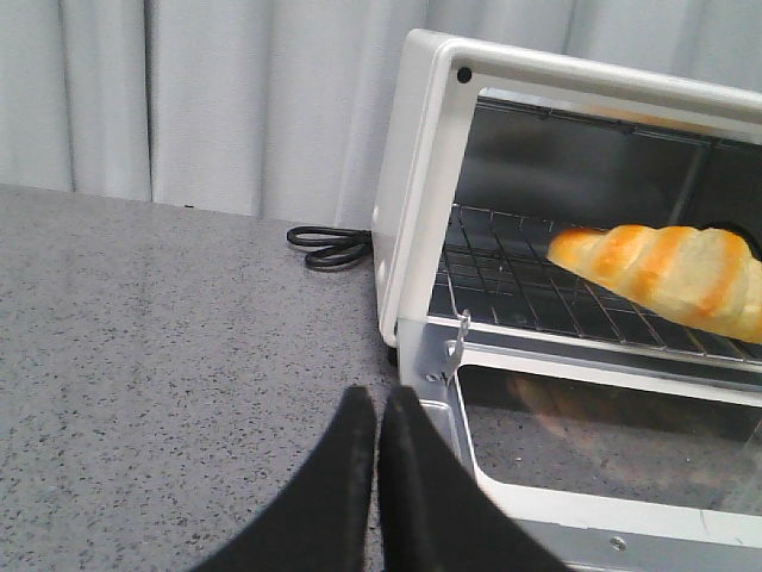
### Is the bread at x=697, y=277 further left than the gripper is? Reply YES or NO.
NO.

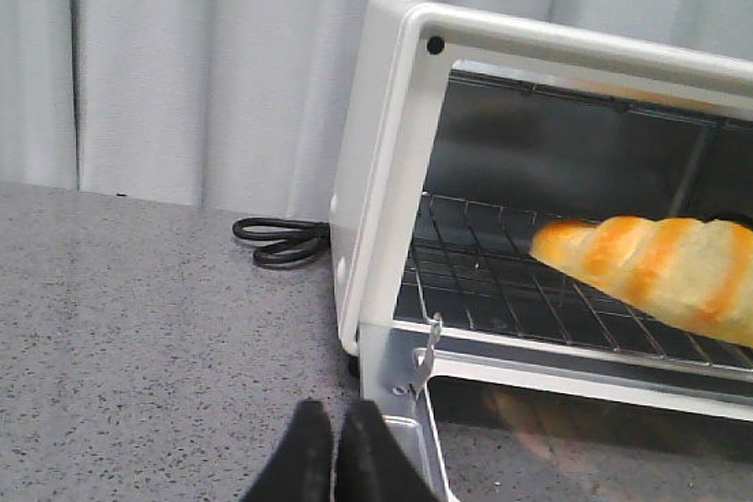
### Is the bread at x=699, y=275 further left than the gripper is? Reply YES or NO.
NO.

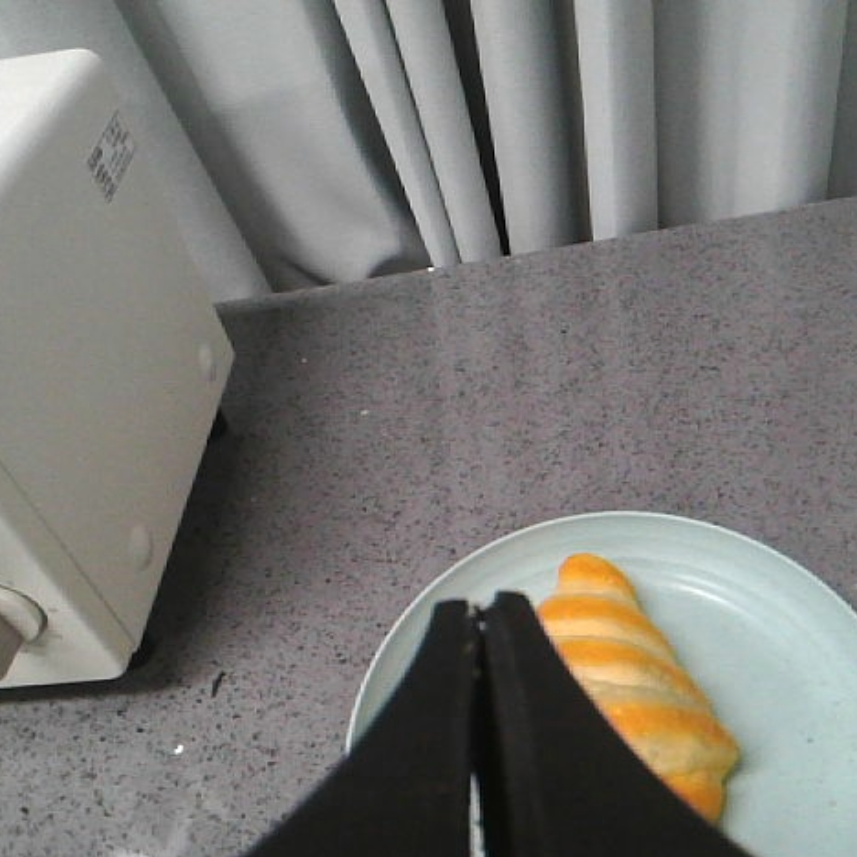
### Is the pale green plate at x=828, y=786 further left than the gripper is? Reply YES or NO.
NO.

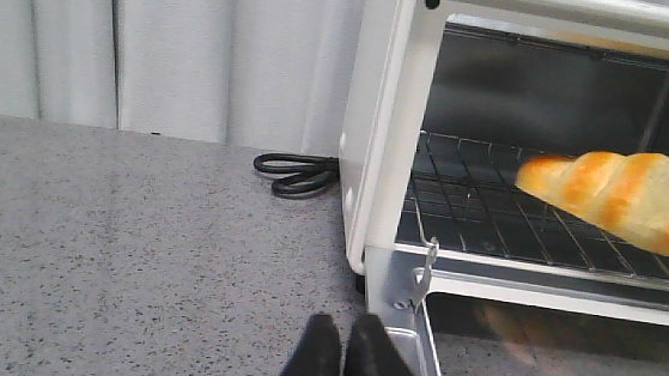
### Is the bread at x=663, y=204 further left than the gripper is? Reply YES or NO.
NO.

